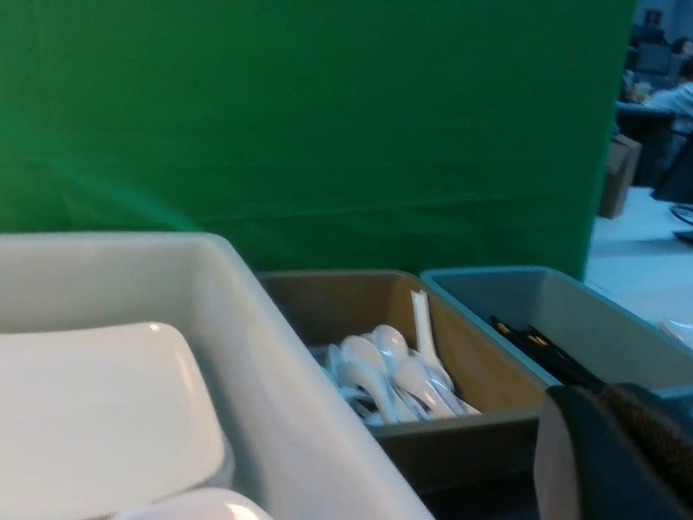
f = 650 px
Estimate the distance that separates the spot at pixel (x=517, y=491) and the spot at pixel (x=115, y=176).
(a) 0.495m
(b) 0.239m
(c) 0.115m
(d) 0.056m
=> a
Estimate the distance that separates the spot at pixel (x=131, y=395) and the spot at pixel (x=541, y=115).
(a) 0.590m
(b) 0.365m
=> a
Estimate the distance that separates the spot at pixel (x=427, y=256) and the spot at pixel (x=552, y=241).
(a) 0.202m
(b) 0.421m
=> a
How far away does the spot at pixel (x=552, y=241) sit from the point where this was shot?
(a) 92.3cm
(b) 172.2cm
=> a
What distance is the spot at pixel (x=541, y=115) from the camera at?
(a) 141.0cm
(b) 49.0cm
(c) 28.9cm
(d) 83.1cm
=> d
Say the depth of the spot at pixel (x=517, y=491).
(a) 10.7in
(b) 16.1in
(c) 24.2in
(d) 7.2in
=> c
